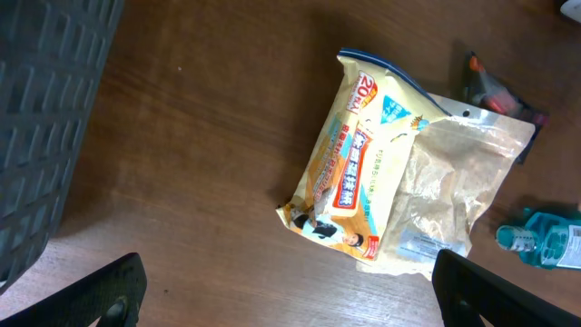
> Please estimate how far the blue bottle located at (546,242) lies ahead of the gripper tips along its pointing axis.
Approximately 21.7cm.
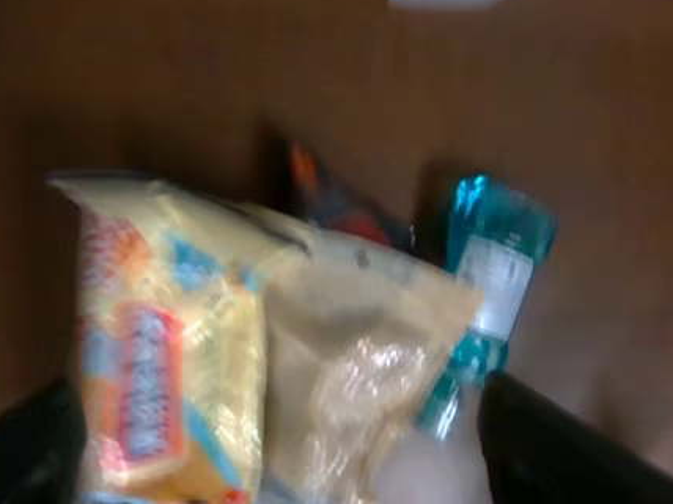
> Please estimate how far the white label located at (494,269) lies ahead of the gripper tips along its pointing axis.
Approximately 22.6cm.
